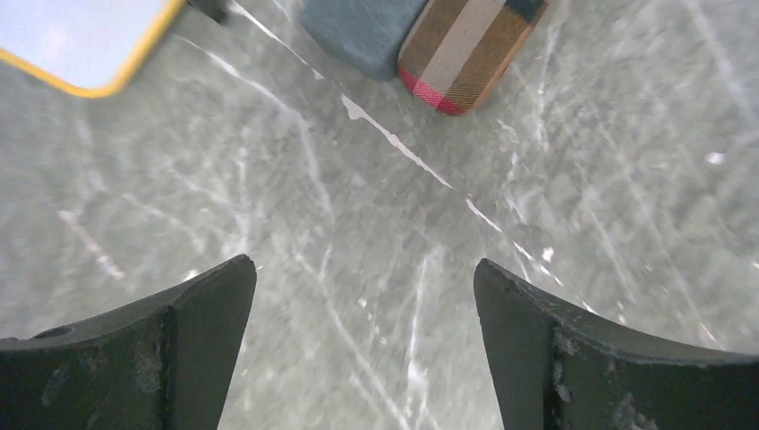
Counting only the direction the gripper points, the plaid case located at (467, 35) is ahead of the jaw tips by 14 centimetres.
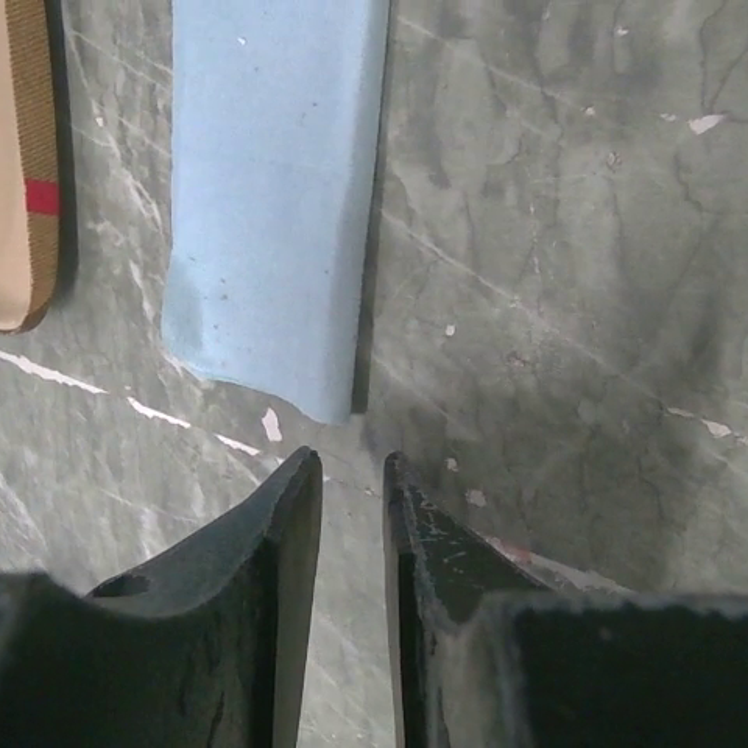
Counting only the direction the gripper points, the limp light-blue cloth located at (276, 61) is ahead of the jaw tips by 7 centimetres.
